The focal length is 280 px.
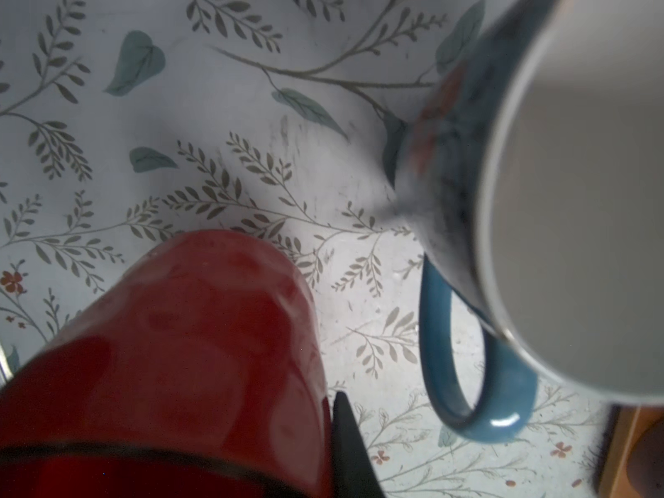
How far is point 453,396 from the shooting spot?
0.093 metres

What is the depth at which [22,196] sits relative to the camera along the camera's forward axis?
0.136m

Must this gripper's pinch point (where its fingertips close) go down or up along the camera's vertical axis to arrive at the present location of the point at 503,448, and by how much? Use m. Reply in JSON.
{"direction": "down", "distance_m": 0.080}

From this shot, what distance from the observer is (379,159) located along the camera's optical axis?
141mm

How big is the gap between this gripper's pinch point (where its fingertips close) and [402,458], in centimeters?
14.4

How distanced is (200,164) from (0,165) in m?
0.099

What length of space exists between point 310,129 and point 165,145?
7.2 cm

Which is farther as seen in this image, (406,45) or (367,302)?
(367,302)

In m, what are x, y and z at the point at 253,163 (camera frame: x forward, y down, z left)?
(0.139, -0.040, 0.039)

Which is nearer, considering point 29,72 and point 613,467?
point 29,72

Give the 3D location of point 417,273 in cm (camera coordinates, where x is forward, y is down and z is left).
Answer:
(16.0, 1.3, -4.8)

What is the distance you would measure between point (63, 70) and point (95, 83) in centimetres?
1.4

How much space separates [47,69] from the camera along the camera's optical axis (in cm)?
12.2

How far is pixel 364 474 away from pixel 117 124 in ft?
0.543

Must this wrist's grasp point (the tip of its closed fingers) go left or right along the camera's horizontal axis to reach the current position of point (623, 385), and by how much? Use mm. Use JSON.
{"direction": "right", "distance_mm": 63}

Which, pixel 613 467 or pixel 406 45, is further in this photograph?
pixel 613 467

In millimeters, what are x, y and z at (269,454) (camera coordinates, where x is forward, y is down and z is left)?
(47, 33, 11)

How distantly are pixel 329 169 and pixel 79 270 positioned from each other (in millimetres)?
147

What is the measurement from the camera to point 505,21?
48mm

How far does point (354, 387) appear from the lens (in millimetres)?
179

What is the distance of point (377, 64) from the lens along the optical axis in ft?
0.426

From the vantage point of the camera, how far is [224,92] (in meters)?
0.129

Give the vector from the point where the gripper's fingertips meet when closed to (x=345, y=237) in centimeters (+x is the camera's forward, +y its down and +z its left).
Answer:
(5.6, -5.6, -1.1)

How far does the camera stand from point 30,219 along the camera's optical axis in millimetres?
139
